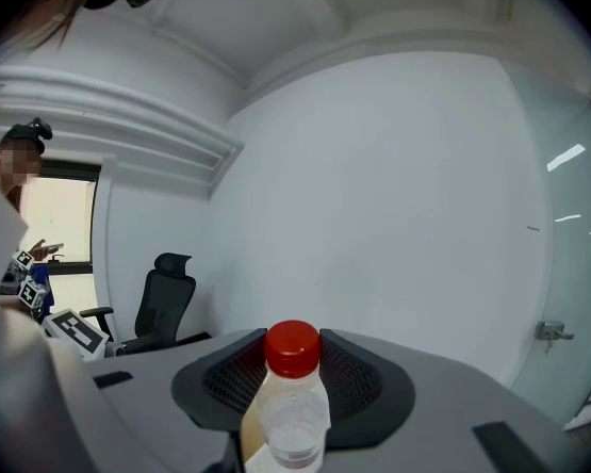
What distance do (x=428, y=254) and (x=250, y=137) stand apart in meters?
1.49

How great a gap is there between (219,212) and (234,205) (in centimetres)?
23.7

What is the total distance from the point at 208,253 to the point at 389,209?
1577 millimetres

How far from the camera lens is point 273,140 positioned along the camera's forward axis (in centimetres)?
110.6

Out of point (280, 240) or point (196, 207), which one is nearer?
point (280, 240)

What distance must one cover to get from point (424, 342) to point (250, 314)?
1112 mm

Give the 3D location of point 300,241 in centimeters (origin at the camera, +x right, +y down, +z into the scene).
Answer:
(3.0, 2.8, 92.1)

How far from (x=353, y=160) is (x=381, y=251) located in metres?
0.49

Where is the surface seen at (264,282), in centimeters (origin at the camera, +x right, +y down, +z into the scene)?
(-21.1, 31.5, 105.6)

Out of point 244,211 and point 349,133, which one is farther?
point 244,211

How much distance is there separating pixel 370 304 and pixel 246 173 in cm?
125.1

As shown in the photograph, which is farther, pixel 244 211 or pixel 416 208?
pixel 244 211

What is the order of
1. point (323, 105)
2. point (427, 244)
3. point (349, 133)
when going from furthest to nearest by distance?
1. point (323, 105)
2. point (349, 133)
3. point (427, 244)

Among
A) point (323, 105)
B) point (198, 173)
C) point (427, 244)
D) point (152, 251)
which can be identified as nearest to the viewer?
point (427, 244)

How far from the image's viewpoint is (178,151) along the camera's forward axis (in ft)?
4.19

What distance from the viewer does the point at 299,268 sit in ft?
3.00

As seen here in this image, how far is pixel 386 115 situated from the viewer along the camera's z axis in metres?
0.69

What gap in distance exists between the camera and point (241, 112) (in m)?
1.39

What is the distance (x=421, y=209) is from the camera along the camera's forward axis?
599 mm

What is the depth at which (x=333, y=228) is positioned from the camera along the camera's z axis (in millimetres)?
819

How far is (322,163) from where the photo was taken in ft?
2.88

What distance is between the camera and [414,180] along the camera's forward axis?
61.7 centimetres

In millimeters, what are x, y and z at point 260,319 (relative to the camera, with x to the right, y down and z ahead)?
(-255, 594, 1061)
